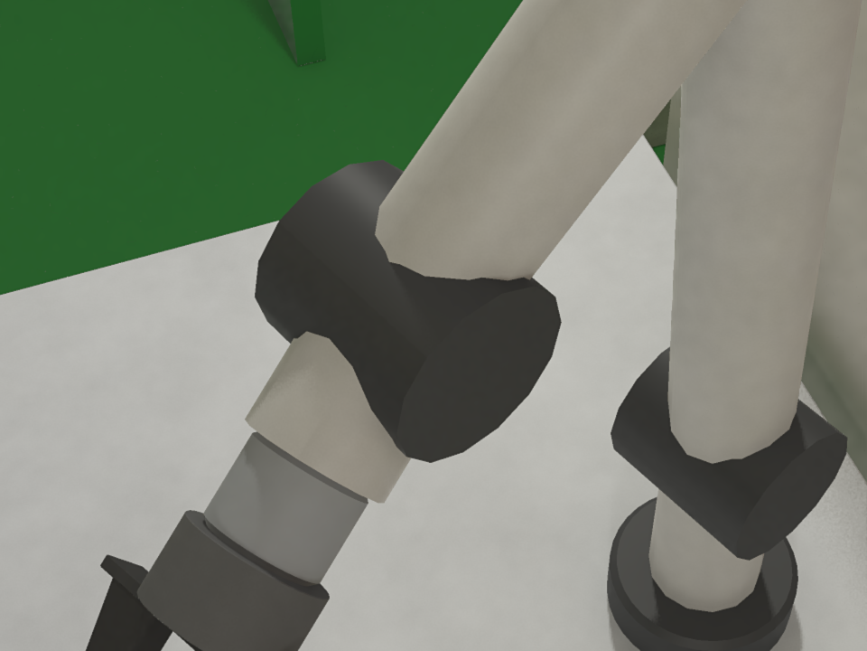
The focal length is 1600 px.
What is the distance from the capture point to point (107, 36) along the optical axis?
103.40 inches

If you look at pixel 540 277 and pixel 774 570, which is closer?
pixel 774 570

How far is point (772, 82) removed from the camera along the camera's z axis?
58.6 cm

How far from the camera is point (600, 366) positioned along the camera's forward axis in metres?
1.070

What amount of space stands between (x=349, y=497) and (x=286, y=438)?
3.4 cm

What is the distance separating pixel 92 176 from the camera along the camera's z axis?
2416 mm

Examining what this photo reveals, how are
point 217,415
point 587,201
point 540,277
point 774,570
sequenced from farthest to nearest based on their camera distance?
point 540,277, point 217,415, point 774,570, point 587,201

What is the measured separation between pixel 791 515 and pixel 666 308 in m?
0.291

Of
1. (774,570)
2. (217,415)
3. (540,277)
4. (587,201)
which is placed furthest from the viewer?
(540,277)

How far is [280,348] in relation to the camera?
1.087 m

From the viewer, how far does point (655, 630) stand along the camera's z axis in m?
0.905

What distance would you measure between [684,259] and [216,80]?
6.362 feet

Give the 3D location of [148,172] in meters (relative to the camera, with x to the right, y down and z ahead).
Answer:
(-0.430, -0.231, 2.419)

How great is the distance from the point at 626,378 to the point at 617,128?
1.703 feet

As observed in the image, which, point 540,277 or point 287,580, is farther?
point 540,277

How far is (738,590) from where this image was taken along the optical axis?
898 mm

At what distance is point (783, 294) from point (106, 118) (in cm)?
195.0

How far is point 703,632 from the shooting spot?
2.954ft

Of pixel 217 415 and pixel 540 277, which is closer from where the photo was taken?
pixel 217 415

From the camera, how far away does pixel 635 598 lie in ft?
3.004

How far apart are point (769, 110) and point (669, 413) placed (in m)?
0.249

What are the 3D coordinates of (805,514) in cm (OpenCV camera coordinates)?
(19.7, 10.0, 84.7)

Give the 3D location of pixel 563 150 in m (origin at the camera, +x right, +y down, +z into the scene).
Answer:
(0.045, -0.061, 0.559)
